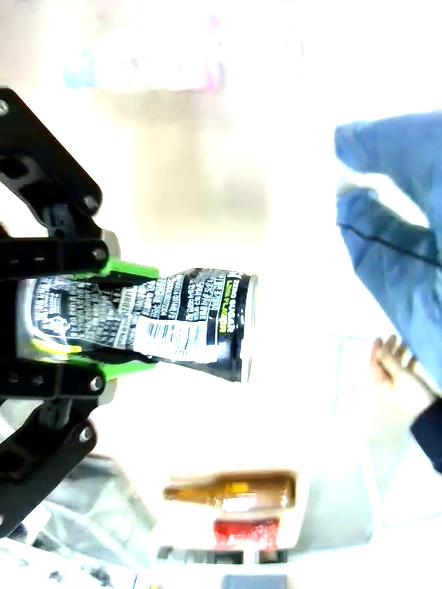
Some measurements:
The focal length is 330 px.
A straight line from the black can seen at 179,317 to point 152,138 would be 179 mm long.
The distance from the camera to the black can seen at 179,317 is 132 mm.
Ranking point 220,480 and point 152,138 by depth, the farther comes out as point 220,480.
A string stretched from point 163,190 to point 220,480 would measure 398 mm.
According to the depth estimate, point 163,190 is 264 mm from the camera.
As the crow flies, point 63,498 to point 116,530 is 107 mm.
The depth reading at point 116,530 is 407 mm.
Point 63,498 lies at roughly 368 mm from the camera.
